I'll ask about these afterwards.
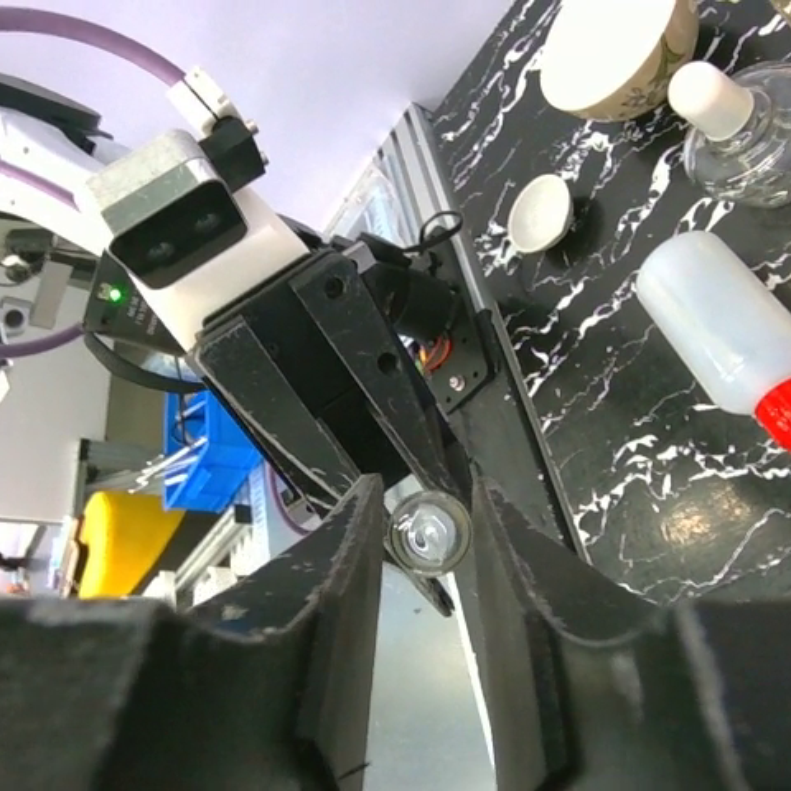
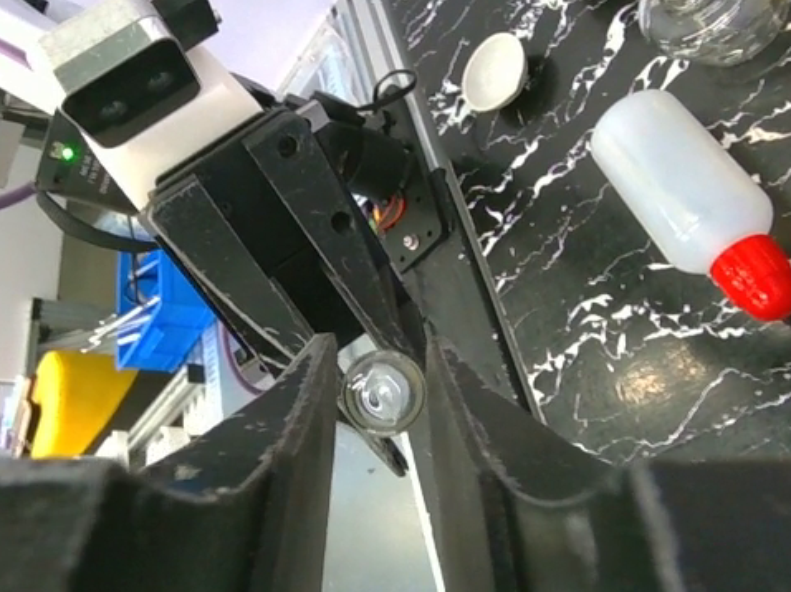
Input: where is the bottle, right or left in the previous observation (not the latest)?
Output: right
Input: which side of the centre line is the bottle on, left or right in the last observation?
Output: right
